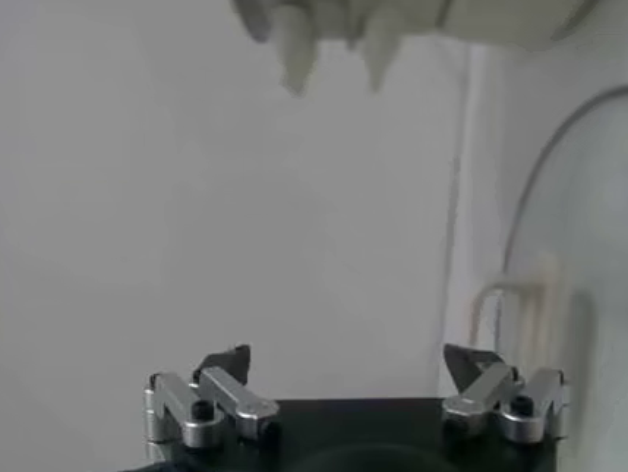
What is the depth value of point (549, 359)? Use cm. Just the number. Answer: 32
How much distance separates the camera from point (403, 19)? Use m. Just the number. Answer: 0.30
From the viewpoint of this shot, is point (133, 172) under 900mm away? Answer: yes
